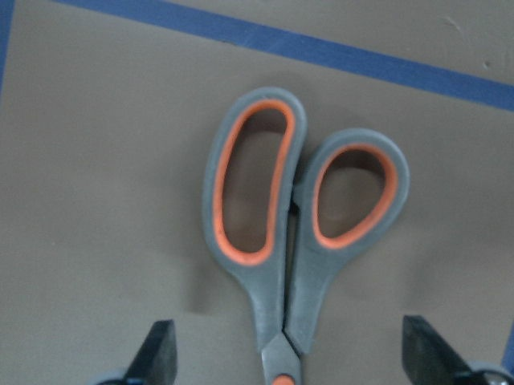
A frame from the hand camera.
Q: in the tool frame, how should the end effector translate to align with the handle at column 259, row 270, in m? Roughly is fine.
Left by 0.01 m / up by 0.03 m.
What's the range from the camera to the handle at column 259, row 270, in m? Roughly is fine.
About 0.15 m.
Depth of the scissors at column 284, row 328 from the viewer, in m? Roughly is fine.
About 0.16 m.
